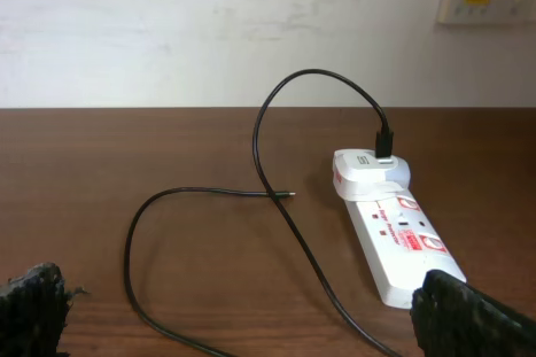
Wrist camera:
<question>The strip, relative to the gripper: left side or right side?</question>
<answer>right</answer>
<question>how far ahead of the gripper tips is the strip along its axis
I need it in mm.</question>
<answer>182</answer>
